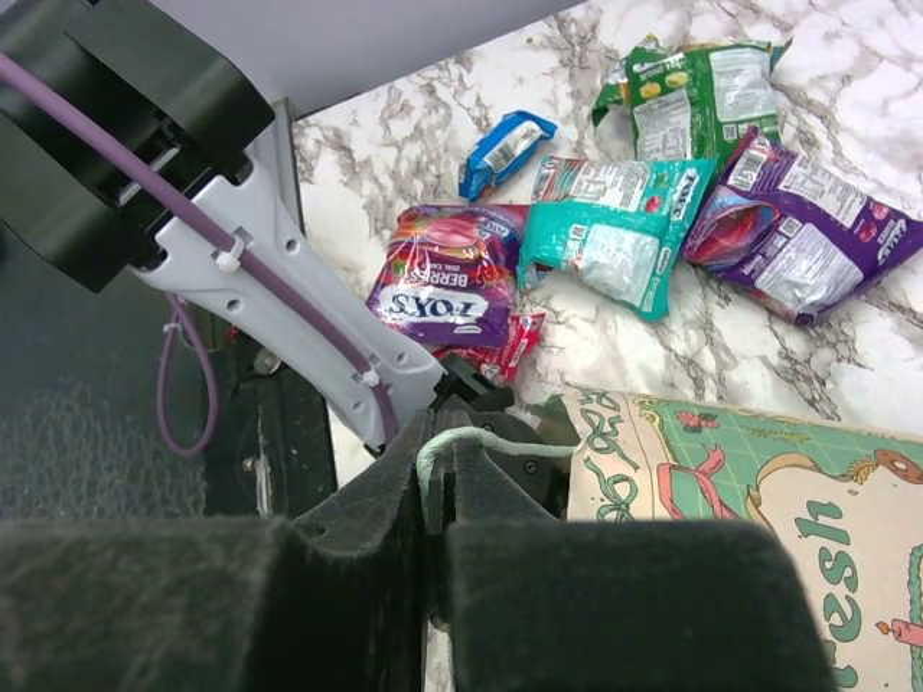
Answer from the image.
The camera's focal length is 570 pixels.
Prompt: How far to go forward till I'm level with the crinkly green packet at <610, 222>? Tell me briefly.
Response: Approx. 29 centimeters.

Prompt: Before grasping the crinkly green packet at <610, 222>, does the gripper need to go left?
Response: no

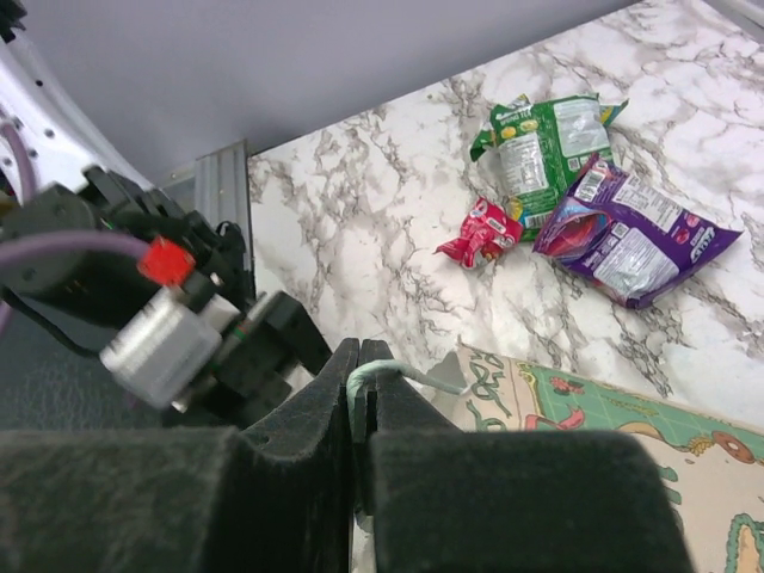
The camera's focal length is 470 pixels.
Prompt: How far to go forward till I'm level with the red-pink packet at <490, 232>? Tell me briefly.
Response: Approx. 29 centimeters.

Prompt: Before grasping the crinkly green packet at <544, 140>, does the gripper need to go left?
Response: no

